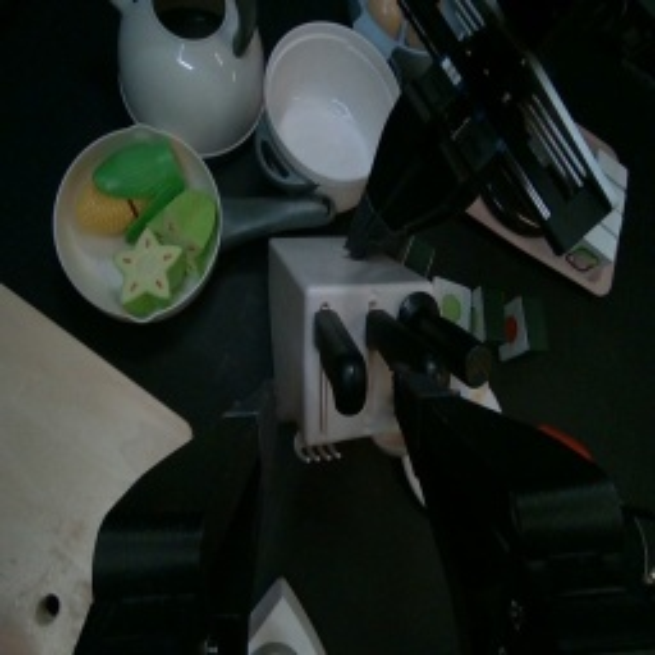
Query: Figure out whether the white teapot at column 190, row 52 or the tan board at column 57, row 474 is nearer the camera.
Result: The tan board.
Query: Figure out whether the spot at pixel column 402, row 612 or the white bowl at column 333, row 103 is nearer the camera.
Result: The spot at pixel column 402, row 612.
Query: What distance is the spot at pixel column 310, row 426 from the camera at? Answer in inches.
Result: About 7.9 in.
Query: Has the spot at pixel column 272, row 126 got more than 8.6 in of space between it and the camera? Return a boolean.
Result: True
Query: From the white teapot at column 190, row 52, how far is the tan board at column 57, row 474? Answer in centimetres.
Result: About 23.0 cm.
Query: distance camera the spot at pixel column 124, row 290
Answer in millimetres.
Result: About 269 mm.
